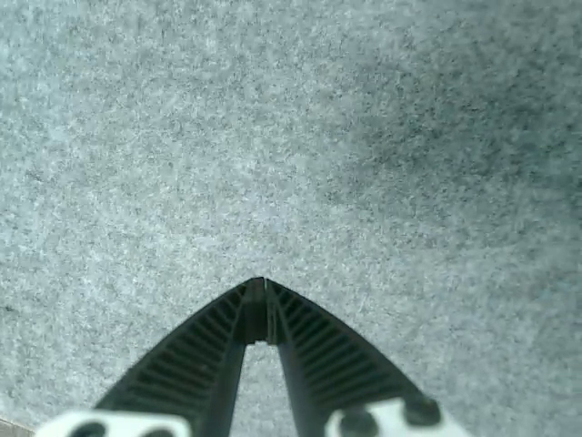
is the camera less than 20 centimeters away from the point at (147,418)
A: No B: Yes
B
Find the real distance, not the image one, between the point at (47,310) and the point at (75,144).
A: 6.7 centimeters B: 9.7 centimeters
B
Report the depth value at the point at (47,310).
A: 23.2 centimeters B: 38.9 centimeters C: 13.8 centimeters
A
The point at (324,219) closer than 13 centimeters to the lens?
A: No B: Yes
A
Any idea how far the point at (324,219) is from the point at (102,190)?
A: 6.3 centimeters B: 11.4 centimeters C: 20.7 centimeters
B
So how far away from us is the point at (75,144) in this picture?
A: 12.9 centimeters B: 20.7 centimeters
B
